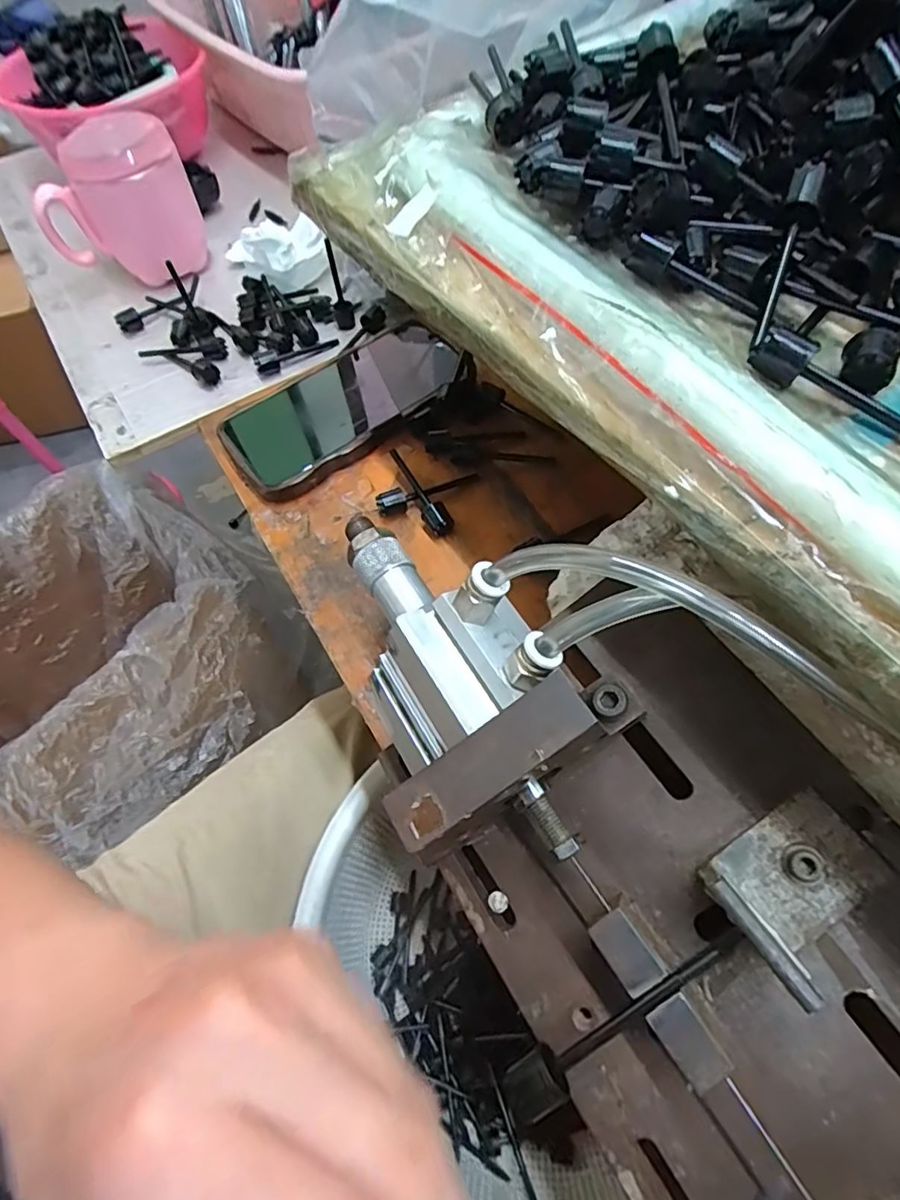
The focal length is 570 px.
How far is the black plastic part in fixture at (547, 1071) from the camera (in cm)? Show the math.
Edge pixels: (510, 1109), (733, 927)
Real size ~ 8.9 cm
Size in pixels = sqrt((733 - 510)**2 + (1109 - 927)**2) = 288 px
Depth = focal length * real size / size in pixels = 570 * 8.9 / 288 = 17.6 cm
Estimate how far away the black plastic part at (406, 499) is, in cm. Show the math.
Edge pixels: (378, 513), (476, 473)
Real size ~ 6.3 cm
Size in pixels = sqrt((476 - 378)**2 + (513 - 473)**2) = 106 px
Depth = focal length * real size / size in pixels = 570 * 6.3 / 106 = 33.9 cm
